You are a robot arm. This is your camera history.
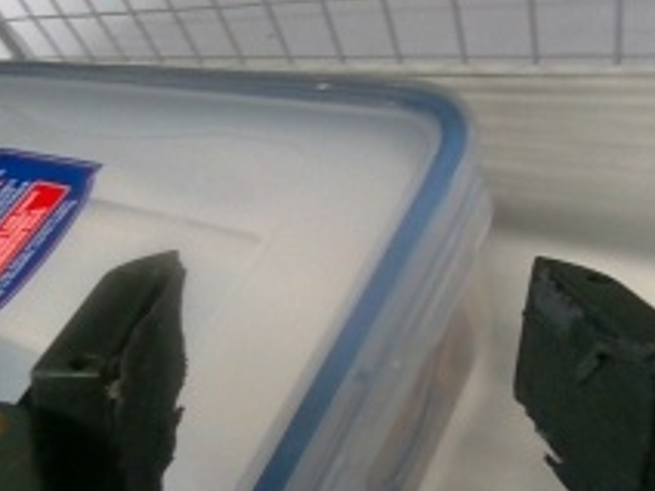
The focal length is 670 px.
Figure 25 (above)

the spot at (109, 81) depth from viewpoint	19.5 centimetres.
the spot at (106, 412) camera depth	6.6 centimetres.
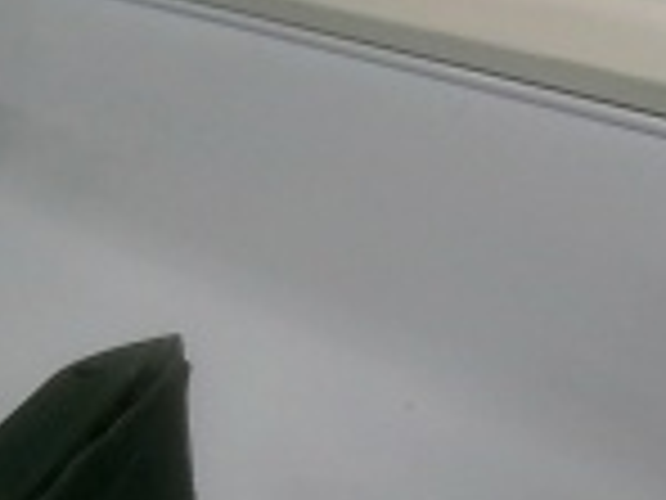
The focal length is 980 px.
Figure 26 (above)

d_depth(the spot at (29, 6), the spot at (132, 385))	28.6 centimetres.
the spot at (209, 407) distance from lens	20.8 centimetres.
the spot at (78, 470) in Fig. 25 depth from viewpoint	6.8 centimetres.
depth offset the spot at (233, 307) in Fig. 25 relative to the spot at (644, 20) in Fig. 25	-13.2 centimetres.
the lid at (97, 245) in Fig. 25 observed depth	15.3 centimetres.
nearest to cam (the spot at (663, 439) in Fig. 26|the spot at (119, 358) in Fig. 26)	The spot at (119, 358) in Fig. 26.
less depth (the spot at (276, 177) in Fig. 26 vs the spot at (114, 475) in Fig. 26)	The spot at (114, 475) in Fig. 26.
